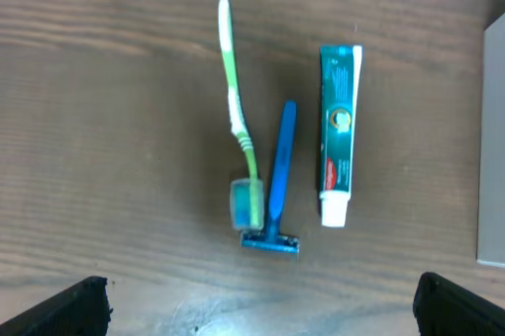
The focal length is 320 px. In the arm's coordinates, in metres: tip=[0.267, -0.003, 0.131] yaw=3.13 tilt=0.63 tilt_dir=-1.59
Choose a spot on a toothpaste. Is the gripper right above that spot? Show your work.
Toothpaste: pixel (342, 57)
Going straight down, the gripper lands at: (251, 258)
Offset right in the picture ≈ 0.069 m
Offset up in the picture ≈ 0.156 m
Picture right, in the arm's axes = (cos(yaw), sin(yaw)) = (cos(3.13), sin(3.13)) = (-1.000, 0.012)
Picture up, in the arm's axes = (-sin(yaw), cos(yaw)) = (-0.012, -1.000)
Move = offset right · picture right + offset up · picture up = 0.069 · (-1.000, 0.012) + 0.156 · (-0.012, -1.000) = (-0.071, -0.155) m
New position = tip + move = (0.267, -0.003) + (-0.071, -0.155) = (0.196, -0.158) m
Length of the move = √((-0.071)² + (-0.155)²) = 0.170 m
Lined up (within 0.02 m)? 0.170 ≥ 0.02, so no
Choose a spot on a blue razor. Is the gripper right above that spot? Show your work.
Blue razor: pixel (266, 240)
Going straight down, the gripper lands at: (251, 258)
Offset right in the picture ≈ 0.011 m
Offset up in the picture ≈ 0.013 m
Picture right, in the arm's axes = (cos(yaw), sin(yaw)) = (cos(3.13), sin(3.13)) = (-1.000, 0.012)
Picture up, in the arm's axes = (-sin(yaw), cos(yaw)) = (-0.012, -1.000)
Move = offset right · picture right + offset up · picture up = 0.011 · (-1.000, 0.012) + 0.013 · (-0.012, -1.000) = (-0.011, -0.013) m
New position = tip + move = (0.267, -0.003) + (-0.011, -0.013) = (0.256, -0.016) m
Length of the move = √((-0.011)² + (-0.013)²) = 0.017 m
Lined up (within 0.02 m)? 0.017 < 0.02, so yes
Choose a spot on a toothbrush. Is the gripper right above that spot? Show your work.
Toothbrush: pixel (238, 125)
Going straight down, the gripper lands at: (251, 258)
Offset right in the picture ≈ -0.011 m
Offset up in the picture ≈ 0.101 m
Picture right, in the arm's axes = (cos(yaw), sin(yaw)) = (cos(3.13), sin(3.13)) = (-1.000, 0.012)
Picture up, in the arm's axes = (-sin(yaw), cos(yaw)) = (-0.012, -1.000)
Move = offset right · picture right + offset up · picture up = -0.011 · (-1.000, 0.012) + 0.101 · (-0.012, -1.000) = (0.010, -0.101) m
New position = tip + move = (0.267, -0.003) + (0.010, -0.101) = (0.277, -0.104) m
Length of the move = √(0.010² + (-0.101)²) = 0.101 m
Lined up (within 0.02 m)? 0.101 ≥ 0.02, so no
